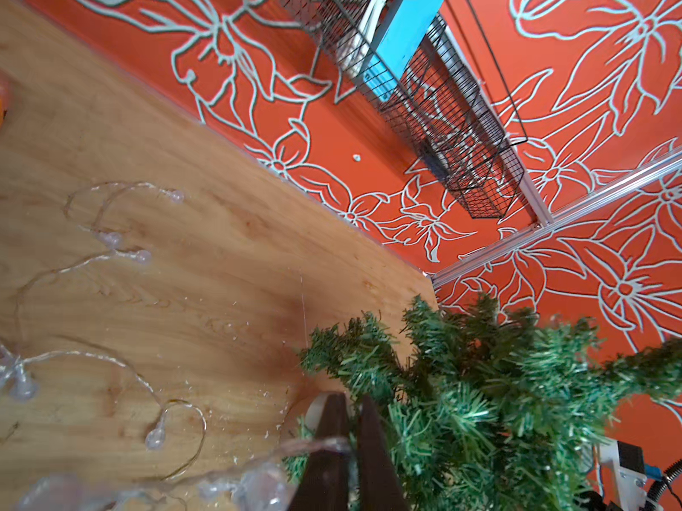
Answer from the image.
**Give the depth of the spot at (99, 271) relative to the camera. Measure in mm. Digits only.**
322

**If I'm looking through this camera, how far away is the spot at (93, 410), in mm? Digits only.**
274

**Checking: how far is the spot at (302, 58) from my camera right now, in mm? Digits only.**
484

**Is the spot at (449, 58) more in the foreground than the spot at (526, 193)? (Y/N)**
Y.

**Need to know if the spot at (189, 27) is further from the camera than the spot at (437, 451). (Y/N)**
Y.

